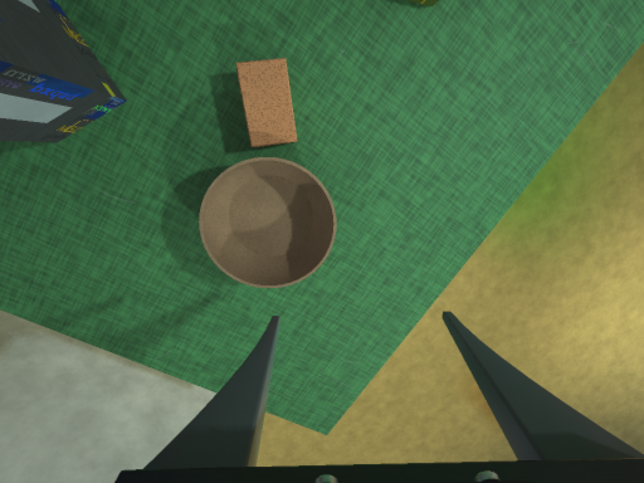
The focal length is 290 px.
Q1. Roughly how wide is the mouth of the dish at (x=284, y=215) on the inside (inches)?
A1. 4

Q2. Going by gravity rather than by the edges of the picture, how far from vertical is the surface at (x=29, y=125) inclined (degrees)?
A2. 0

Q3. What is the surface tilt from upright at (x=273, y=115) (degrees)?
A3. 90

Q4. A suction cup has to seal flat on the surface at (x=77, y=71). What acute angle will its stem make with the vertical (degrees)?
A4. 90

